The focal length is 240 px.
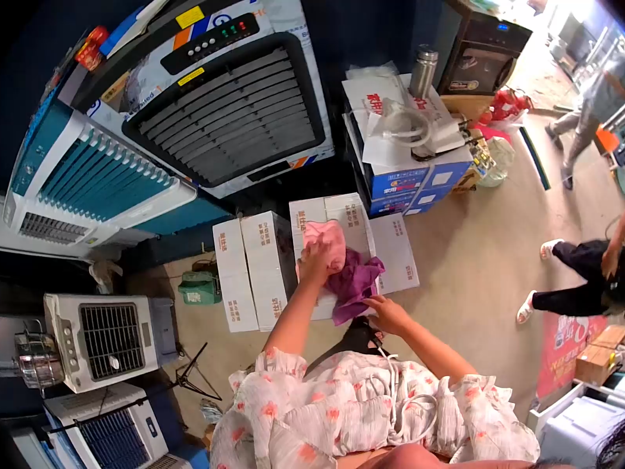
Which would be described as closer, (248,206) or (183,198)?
(183,198)

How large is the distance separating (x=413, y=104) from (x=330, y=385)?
90.8cm

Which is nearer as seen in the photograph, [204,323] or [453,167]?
[453,167]

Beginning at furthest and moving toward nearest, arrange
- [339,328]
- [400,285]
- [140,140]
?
[339,328], [400,285], [140,140]

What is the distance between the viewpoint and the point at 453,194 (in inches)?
50.60

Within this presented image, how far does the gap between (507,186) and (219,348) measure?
229.8cm

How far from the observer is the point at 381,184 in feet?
2.536

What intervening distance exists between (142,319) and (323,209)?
4.184 ft

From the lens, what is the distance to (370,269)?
64.0 centimetres

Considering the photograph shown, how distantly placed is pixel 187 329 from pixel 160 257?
0.662 metres

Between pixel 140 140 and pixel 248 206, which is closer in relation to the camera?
pixel 140 140

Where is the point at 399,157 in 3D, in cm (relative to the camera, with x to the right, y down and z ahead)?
(26.3, -23.9, 67.6)

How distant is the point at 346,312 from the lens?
61.7cm

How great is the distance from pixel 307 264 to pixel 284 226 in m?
0.284

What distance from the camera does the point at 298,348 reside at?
39.8cm

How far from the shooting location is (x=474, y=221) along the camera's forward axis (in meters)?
1.218

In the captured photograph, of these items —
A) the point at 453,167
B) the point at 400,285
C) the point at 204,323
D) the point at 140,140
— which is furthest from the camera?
the point at 204,323

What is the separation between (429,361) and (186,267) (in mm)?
1622

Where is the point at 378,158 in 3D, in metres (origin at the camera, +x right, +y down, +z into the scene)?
(0.200, -0.233, 0.689)

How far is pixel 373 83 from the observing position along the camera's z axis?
794mm

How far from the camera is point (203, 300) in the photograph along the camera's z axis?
1367 millimetres

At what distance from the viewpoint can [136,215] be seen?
38.39 inches

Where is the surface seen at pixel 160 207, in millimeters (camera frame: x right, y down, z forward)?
(-721, -135, 974)
